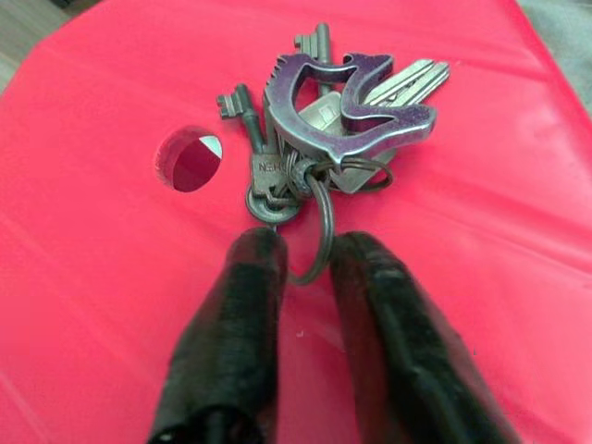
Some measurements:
From the camera, how far is the spot at pixel (131, 224)? 5.6 inches
farther from camera: the spot at pixel (120, 61) or the spot at pixel (214, 221)? the spot at pixel (120, 61)
distance from camera to the spot at pixel (178, 351)? 2.4 inches
What depth does the camera see the spot at pixel (293, 140) at? 4.2 inches
